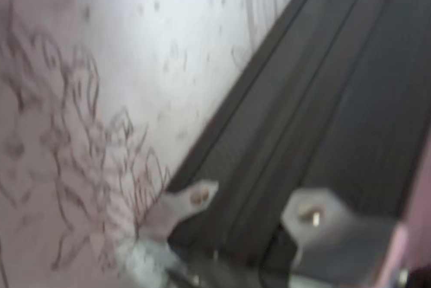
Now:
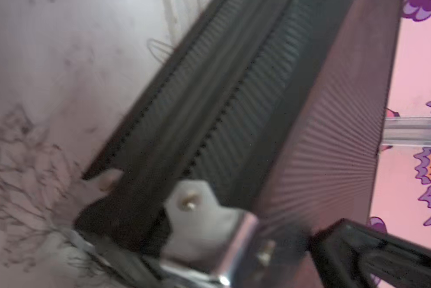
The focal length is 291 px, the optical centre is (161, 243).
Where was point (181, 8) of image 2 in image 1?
[261, 17]
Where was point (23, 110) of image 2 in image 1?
[127, 113]
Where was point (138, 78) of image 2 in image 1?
[222, 85]
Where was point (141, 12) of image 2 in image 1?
[228, 21]
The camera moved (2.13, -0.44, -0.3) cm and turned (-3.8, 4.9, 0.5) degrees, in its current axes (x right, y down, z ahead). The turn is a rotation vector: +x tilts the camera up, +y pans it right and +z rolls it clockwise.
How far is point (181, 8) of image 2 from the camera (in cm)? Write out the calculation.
Match in image 1: (261, 17)
Lens distortion: small, but non-square pixels can throw off triangulation
Estimated depth ≈ 11.7 cm
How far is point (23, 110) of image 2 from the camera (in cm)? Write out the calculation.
Match in image 1: (127, 113)
Lens distortion: small, but non-square pixels can throw off triangulation
Estimated depth ≈ 8.0 cm
